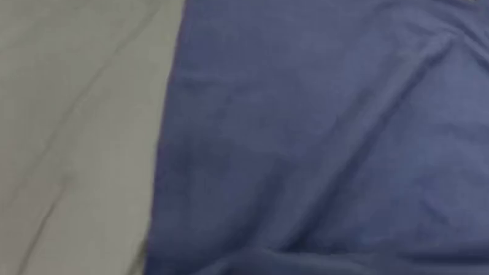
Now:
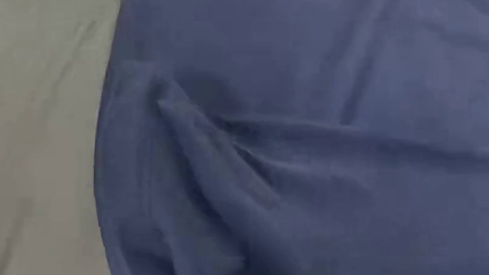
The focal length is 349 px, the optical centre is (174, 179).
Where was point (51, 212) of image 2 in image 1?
[94, 186]
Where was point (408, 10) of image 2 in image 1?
[412, 56]
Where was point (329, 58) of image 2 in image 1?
[341, 89]
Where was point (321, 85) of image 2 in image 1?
[332, 109]
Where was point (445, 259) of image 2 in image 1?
[438, 257]
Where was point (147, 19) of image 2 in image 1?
[188, 43]
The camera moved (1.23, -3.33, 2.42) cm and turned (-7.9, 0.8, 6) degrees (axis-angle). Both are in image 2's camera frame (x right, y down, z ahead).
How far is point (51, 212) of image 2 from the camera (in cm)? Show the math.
Match in image 1: (94, 186)
Lens distortion: small
With the camera's turn undone = (94, 186) rotated by (7.9, -0.8, -6) degrees = (87, 146)
Parallax in y = 146 - 212 = -66 px
Pixels from centre = 146 - 179 = -33 px
Depth = (focal length * move down - pixels from centre * move ahead) / parallax = (349 * (-3.33) - (-33) * 2.42) / (-66) = (-1162.17 - (-79.86)) / (-66) = -1082.31 / (-66) = 16.4 cm
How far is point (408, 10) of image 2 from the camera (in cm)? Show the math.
Match in image 1: (412, 56)
Lens distortion: too large to triangulate
Depth ~ 21.6 cm
